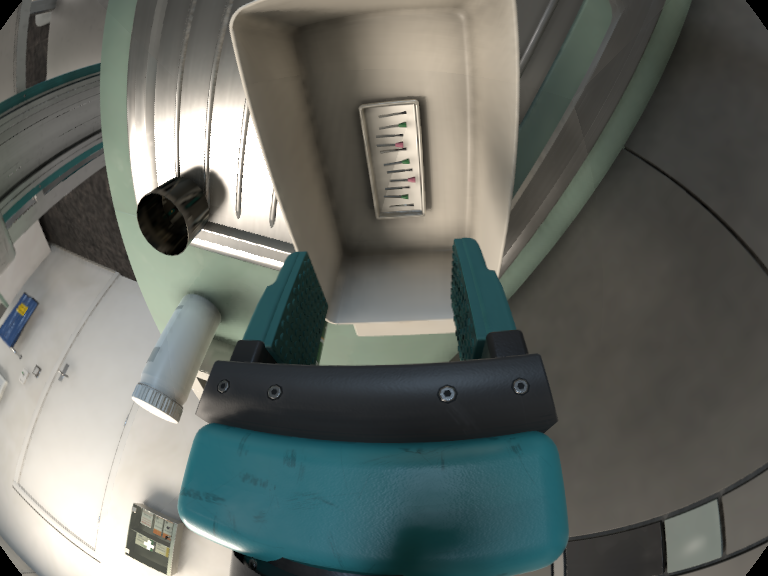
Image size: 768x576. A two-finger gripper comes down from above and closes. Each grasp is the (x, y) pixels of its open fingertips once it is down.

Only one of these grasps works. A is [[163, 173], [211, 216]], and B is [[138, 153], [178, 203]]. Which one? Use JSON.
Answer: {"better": "A", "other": "slips"}

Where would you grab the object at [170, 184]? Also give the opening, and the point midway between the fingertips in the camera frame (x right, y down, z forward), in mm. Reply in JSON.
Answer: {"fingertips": [[167, 171], [210, 226]], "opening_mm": 86, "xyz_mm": [-221, -100, 251]}

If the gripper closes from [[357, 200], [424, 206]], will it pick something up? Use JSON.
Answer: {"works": false, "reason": "off_balance"}

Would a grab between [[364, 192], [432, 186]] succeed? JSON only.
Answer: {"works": true}

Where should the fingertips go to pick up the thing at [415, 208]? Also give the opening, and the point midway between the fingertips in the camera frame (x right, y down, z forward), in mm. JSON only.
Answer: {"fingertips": [[356, 164], [434, 158]], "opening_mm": 72, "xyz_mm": [10, -117, 239]}

